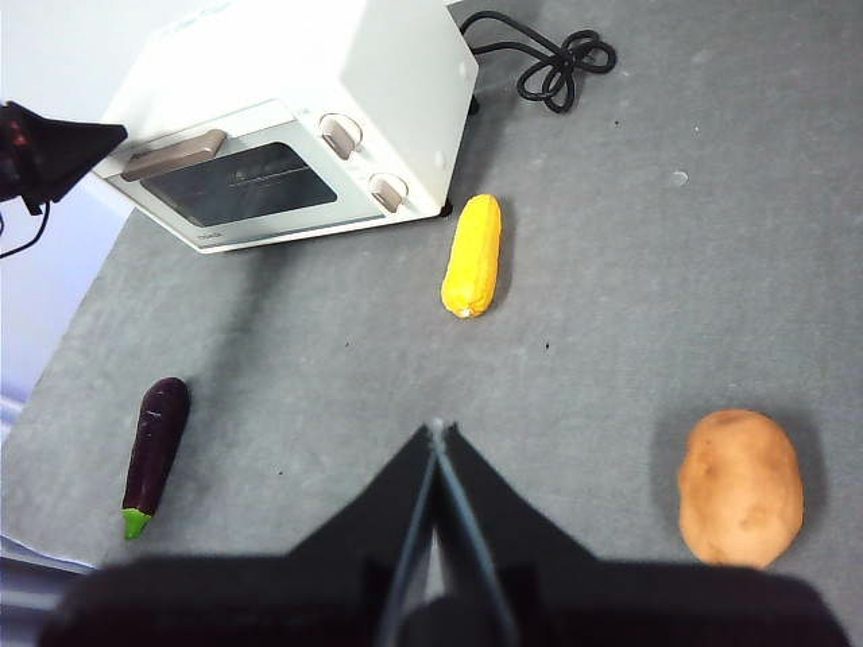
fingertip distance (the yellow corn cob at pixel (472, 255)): 408 millimetres
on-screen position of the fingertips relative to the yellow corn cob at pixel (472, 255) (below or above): below
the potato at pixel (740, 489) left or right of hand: right
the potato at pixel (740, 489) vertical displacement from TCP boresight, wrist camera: 129 millimetres down
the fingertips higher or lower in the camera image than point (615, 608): higher
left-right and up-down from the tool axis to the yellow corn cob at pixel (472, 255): 28 millimetres right, 66 millimetres down
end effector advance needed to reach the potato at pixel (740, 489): 155 millimetres
